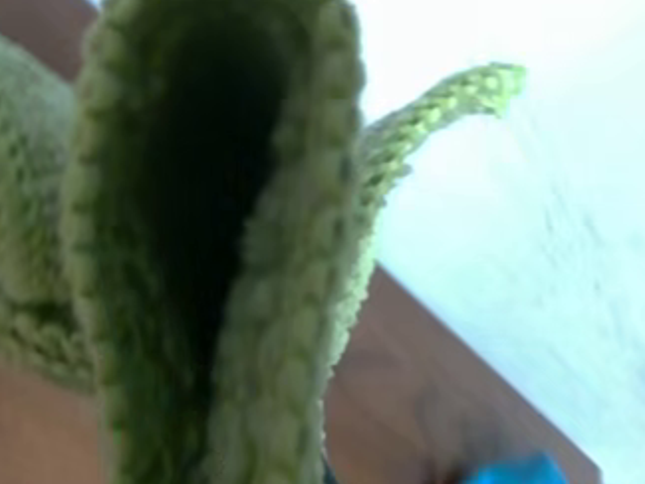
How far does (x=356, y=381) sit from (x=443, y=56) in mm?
254

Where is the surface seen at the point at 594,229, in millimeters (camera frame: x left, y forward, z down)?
(-209, 538, -11)

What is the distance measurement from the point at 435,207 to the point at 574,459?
572mm

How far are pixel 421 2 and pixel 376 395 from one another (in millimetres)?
308

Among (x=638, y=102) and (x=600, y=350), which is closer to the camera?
(x=638, y=102)

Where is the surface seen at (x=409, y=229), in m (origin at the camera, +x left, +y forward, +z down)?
(-0.070, 0.552, -0.011)

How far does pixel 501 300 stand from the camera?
64.4 cm

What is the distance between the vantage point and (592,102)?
16.67 inches

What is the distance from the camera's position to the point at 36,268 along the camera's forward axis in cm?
8.9

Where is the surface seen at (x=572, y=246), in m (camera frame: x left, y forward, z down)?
(-0.201, 0.562, 0.003)

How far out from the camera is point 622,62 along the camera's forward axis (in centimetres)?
39.6

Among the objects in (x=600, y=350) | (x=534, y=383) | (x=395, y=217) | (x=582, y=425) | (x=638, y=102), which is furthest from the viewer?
(x=582, y=425)

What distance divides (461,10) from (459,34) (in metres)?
0.017

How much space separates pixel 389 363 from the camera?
56.0 centimetres

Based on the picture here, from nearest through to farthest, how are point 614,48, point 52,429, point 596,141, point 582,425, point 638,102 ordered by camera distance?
point 52,429 → point 614,48 → point 638,102 → point 596,141 → point 582,425

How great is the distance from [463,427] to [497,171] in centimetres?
29.1

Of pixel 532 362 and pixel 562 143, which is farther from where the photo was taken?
pixel 532 362

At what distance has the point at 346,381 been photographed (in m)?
0.502

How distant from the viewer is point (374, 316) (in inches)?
21.61

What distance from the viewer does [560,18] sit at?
37.3cm

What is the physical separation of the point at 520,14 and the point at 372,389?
0.991ft

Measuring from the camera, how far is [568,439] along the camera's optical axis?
0.925 metres

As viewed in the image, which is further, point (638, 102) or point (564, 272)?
point (564, 272)
